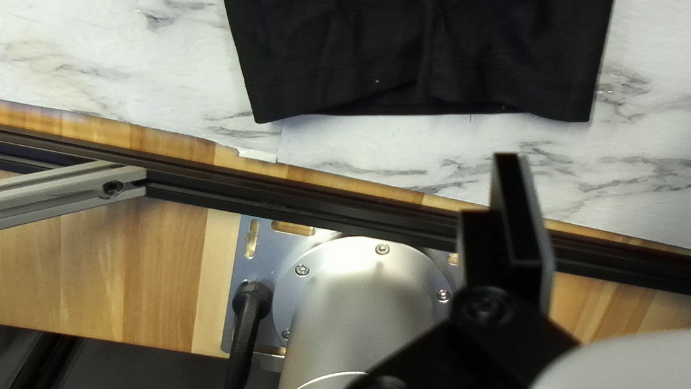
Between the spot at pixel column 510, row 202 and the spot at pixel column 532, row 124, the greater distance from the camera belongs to the spot at pixel column 532, row 124.
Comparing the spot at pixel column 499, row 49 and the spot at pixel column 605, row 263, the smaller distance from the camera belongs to the spot at pixel column 499, row 49.
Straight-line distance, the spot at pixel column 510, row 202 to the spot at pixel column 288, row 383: 29 centimetres.
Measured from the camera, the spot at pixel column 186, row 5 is 40 centimetres away.
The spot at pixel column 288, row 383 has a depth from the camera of 39 centimetres.
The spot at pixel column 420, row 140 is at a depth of 43 centimetres.
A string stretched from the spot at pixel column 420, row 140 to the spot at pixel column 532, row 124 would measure 7 centimetres.
